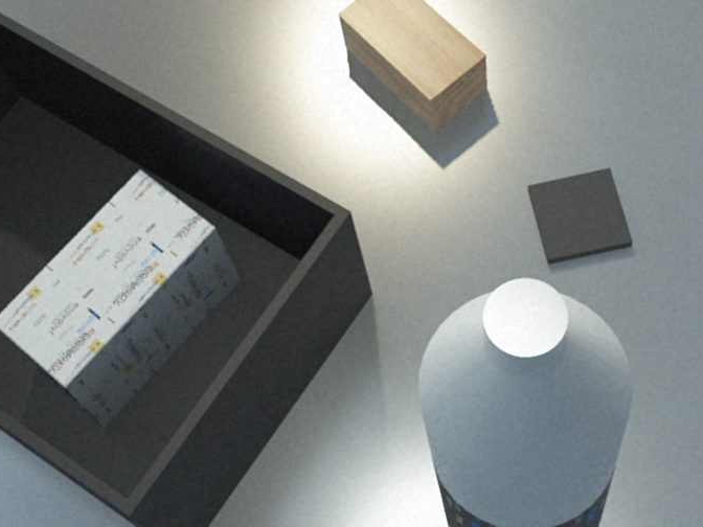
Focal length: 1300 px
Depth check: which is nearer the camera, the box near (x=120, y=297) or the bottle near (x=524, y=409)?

the bottle

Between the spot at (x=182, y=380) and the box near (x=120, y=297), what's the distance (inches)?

3.4 in

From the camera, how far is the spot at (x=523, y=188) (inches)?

32.8 in

